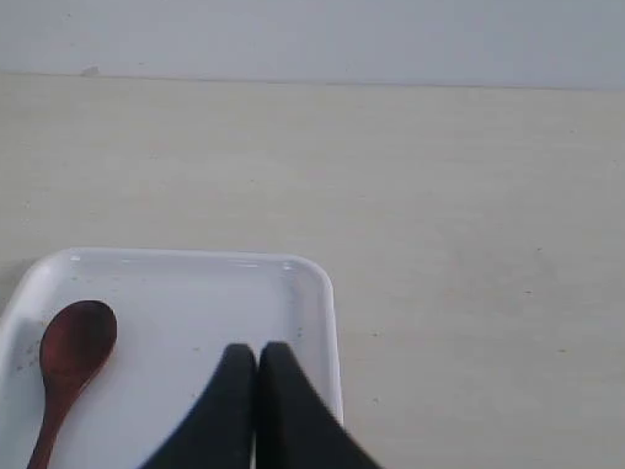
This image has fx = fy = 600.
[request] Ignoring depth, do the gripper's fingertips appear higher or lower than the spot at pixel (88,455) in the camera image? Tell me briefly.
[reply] The gripper's fingertips are higher in the camera image.
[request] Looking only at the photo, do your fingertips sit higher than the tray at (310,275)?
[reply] No.
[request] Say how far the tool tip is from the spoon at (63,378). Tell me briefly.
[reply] Distance is 22.9cm.
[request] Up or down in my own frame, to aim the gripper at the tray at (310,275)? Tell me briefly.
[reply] The gripper should go down.
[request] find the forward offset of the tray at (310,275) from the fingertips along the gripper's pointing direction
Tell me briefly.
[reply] 25.8cm along the approach axis.
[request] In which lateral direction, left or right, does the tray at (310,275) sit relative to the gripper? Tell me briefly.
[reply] My answer: right.
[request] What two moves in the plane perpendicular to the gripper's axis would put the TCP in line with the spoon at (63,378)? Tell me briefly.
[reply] Go 10.3cm to the left and 11.5cm down.
